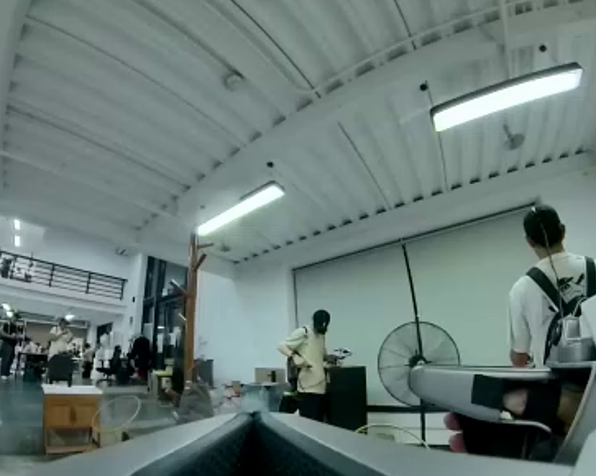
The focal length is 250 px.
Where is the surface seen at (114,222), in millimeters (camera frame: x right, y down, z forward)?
(-2888, -376, 3387)

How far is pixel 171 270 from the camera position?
7.390 m

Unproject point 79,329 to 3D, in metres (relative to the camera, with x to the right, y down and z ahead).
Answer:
(-6.745, 2.543, 5.577)

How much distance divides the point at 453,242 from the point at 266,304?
3.453m

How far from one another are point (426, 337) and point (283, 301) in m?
2.634

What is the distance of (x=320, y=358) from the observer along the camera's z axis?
2766 mm

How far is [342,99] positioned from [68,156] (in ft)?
9.394

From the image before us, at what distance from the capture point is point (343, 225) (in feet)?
14.375

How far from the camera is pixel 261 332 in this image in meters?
4.591

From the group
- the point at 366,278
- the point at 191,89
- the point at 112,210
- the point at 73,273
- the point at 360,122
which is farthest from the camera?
the point at 73,273

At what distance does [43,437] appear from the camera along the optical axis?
141.8 centimetres

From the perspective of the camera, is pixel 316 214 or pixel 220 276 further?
pixel 220 276

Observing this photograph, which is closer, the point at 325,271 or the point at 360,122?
the point at 360,122

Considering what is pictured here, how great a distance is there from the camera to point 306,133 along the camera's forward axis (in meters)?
2.352

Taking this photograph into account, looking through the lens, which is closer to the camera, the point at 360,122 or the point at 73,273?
the point at 360,122

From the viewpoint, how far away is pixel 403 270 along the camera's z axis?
12.867ft

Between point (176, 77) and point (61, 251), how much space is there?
276.05 inches

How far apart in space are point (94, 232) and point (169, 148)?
2099 millimetres

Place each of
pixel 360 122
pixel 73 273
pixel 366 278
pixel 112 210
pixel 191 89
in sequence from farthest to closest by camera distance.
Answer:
pixel 73 273
pixel 366 278
pixel 112 210
pixel 360 122
pixel 191 89

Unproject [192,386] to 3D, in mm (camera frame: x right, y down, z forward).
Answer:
(-400, 568, 790)

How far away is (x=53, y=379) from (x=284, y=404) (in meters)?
4.508

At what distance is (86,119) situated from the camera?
72.41 inches

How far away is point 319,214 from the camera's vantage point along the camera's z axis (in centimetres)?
396.1
